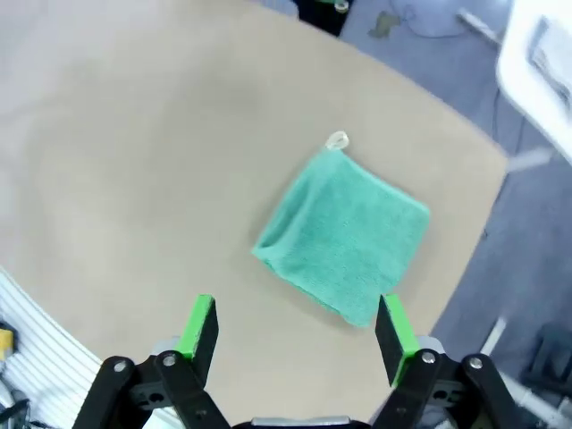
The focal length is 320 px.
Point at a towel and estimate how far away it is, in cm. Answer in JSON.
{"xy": [342, 234], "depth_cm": 39.4}
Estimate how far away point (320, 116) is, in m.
0.427
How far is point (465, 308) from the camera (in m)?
1.309
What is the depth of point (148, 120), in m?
0.423
